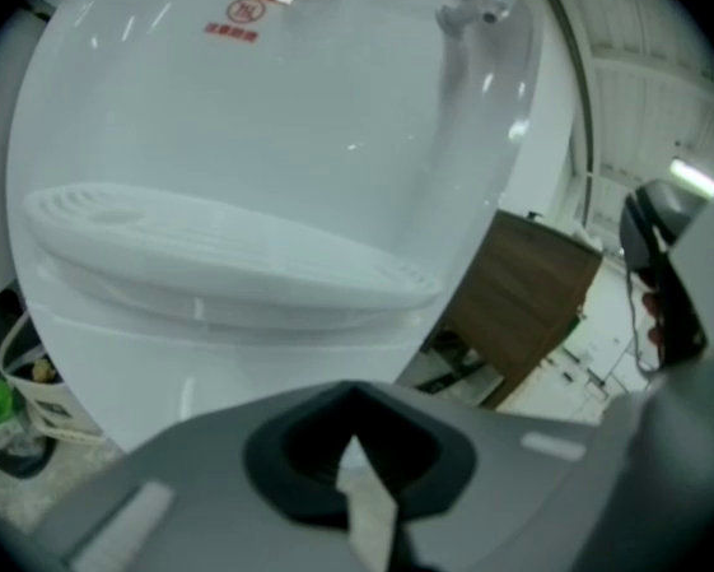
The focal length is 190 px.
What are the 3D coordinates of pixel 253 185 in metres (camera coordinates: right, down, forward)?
(-0.050, -0.050, 0.081)

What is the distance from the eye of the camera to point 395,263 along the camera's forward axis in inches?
5.11

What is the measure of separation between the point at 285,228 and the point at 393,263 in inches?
2.87

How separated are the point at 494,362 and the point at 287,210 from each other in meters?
0.842

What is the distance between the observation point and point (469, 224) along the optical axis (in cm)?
12.7

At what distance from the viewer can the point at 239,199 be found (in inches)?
3.17

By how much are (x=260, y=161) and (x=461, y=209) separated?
5.23 inches

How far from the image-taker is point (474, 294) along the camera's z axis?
0.734 meters

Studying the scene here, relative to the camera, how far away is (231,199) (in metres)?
0.078

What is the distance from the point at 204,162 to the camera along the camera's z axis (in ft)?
0.211

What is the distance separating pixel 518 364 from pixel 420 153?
0.786 metres

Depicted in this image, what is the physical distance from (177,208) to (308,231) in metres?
0.062

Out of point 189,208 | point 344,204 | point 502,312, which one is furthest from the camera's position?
point 502,312

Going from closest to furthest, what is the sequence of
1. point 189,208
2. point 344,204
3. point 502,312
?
1. point 189,208
2. point 344,204
3. point 502,312

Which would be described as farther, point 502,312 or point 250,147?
point 502,312

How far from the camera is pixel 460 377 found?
32.50 inches

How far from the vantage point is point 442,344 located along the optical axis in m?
1.072

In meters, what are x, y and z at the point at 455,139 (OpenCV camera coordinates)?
(0.073, -0.109, 0.114)

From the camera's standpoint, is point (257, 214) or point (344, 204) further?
point (344, 204)

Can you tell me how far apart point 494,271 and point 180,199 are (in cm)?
87.4

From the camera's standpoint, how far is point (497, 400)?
578mm

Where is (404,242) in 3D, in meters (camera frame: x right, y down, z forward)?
(0.035, -0.032, 0.139)

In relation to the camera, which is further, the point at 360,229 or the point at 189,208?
the point at 360,229
